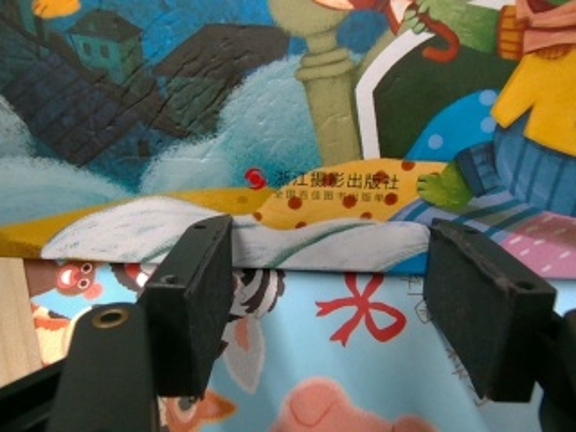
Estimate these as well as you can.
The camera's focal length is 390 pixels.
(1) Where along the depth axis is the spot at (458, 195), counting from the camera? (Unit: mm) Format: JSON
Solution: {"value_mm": 92}
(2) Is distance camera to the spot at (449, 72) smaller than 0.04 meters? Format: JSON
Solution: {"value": false}
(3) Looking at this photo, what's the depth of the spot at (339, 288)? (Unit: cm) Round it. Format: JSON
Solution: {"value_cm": 11}
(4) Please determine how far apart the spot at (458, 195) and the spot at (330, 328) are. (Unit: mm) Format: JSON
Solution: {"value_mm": 46}
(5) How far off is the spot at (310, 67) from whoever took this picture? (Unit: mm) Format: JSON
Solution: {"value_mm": 84}
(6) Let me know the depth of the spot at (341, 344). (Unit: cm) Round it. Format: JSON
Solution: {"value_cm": 10}
